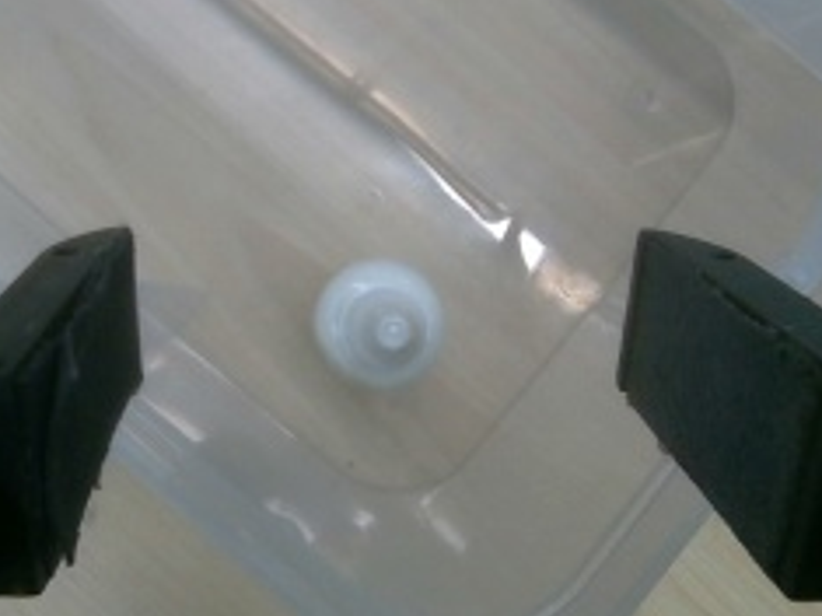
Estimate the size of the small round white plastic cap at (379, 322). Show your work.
Actual size ~ 3.8 cm
Edges: (379, 260), (379, 386)
Size in pixels = 386 - 260 = 126 px
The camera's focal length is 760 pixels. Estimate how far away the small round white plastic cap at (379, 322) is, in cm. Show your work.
Distance = focal length * actual size / size in pixels = 760 * 3.8 / 126 = 22.9 cm
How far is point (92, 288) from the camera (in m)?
0.086
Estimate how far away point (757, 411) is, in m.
0.077
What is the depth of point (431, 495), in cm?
22.8
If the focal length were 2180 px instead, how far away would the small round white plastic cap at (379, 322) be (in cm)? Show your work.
Distance = focal length * actual size / size in pixels = 2180 * 3.8 / 126 = 65.7 cm
